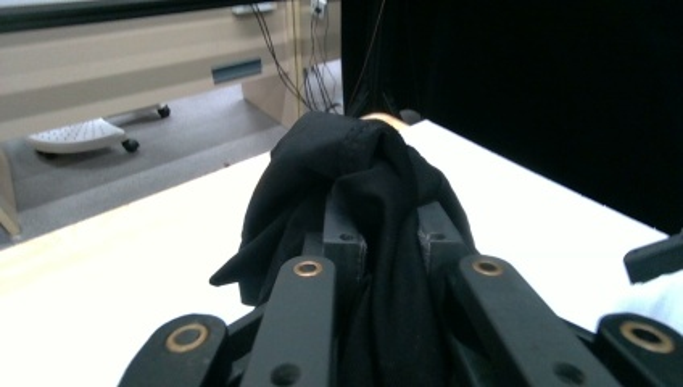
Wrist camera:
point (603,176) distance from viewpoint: 1078 mm
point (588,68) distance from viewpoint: 1008 mm
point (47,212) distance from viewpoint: 1245 mm
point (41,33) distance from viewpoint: 976 mm
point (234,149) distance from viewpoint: 1609 mm
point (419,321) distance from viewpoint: 74 mm
